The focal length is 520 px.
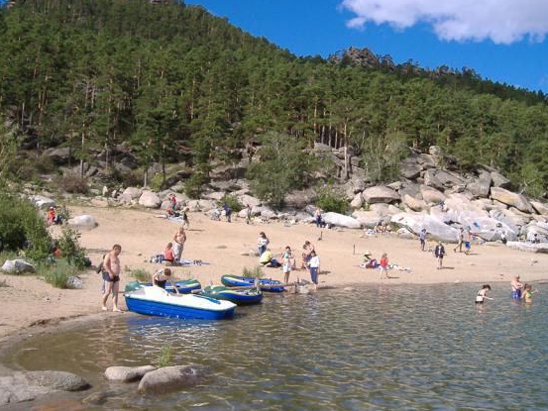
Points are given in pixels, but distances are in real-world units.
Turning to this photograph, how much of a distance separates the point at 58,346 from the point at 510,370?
10146 millimetres

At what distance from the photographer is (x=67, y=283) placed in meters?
17.6

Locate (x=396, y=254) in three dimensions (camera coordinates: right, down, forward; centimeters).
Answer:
(786, 311, 3322)

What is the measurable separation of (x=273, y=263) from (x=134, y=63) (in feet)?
170

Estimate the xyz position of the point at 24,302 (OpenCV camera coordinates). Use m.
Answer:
(-7.17, 2.79, 14.87)

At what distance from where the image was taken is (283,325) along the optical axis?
50.6 ft

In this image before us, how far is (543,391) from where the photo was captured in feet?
33.3

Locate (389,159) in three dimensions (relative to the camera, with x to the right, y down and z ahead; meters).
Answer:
(12.74, -5.01, 57.14)

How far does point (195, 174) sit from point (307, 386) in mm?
42711

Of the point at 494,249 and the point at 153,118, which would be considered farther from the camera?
the point at 153,118

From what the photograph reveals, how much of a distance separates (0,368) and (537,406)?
32.2ft

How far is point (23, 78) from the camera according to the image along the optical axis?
55.5m

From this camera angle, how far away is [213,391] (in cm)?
934

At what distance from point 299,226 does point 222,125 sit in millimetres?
22933

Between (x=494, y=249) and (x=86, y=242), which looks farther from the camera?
(x=494, y=249)

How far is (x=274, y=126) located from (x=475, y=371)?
49297 mm

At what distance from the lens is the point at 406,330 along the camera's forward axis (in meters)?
15.3

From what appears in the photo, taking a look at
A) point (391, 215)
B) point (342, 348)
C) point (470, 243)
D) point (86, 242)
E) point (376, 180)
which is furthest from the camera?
point (376, 180)

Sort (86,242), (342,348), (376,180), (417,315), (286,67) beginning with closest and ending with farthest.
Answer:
1. (342,348)
2. (417,315)
3. (86,242)
4. (376,180)
5. (286,67)

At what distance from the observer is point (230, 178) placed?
5811 centimetres

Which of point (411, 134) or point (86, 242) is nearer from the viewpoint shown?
point (86, 242)

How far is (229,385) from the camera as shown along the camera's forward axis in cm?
973

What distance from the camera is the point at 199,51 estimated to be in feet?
259
